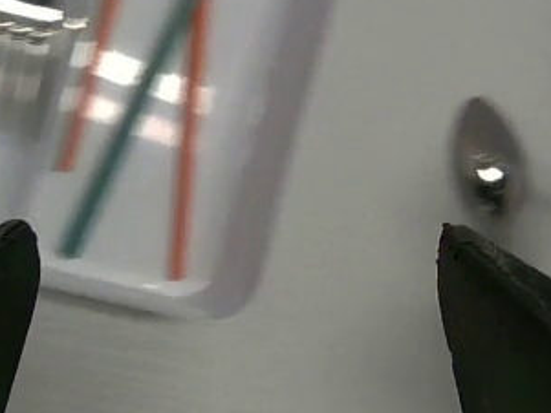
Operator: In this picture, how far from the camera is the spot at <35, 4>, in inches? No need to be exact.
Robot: Roughly 11 in from the viewpoint.
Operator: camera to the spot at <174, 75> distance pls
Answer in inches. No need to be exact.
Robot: About 12 in.
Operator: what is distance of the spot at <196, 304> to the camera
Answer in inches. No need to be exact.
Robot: Maybe 12 in.
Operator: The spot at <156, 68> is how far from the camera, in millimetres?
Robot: Estimated at 293 mm.
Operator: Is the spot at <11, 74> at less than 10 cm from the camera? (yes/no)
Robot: no
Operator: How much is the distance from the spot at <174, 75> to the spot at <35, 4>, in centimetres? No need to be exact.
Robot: That's roughly 6 cm.
